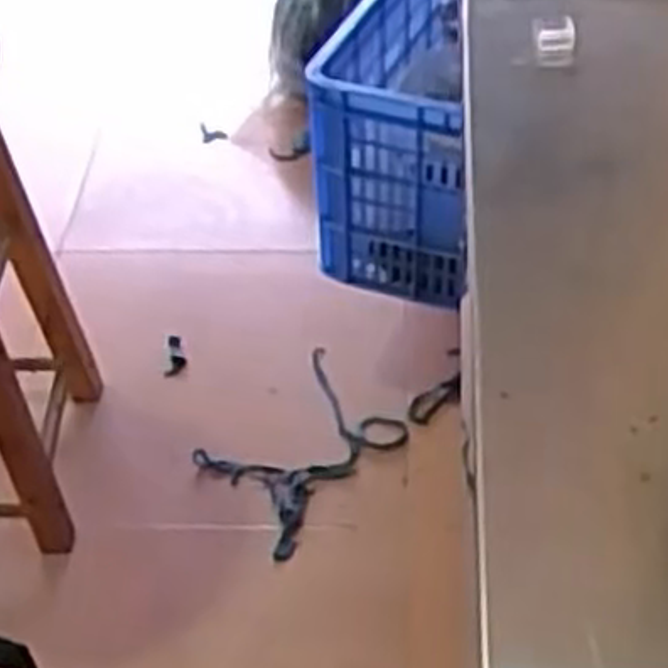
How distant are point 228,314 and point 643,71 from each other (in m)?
1.225

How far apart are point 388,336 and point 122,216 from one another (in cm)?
51.4

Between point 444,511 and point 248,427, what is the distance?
285 mm

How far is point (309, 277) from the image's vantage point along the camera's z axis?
1.761 m

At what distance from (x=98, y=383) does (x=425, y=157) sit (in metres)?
0.544

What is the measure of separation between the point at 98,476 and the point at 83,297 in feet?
1.188

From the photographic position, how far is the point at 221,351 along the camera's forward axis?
1674mm

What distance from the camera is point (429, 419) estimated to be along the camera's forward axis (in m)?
1.542

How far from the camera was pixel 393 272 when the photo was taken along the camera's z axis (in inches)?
57.62

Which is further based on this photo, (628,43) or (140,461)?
(140,461)

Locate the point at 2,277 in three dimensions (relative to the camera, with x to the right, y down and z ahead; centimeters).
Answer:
(-38.9, -6.5, 141.5)

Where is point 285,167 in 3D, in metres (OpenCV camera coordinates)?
(-0.082, -0.277, 2.057)

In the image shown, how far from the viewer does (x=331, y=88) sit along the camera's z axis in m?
1.328

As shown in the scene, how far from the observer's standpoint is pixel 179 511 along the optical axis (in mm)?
1461

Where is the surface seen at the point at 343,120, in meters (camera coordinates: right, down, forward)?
(0.010, -0.233, 1.351)

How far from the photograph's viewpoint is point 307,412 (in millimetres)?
1580

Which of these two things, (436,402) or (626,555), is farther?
(436,402)

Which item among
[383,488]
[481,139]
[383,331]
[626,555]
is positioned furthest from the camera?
[383,331]

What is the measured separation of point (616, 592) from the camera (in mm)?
335

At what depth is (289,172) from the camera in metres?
2.050

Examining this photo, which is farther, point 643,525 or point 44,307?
point 44,307

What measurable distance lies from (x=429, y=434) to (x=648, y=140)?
103.1cm

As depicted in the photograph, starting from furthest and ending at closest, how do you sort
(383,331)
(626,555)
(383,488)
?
1. (383,331)
2. (383,488)
3. (626,555)
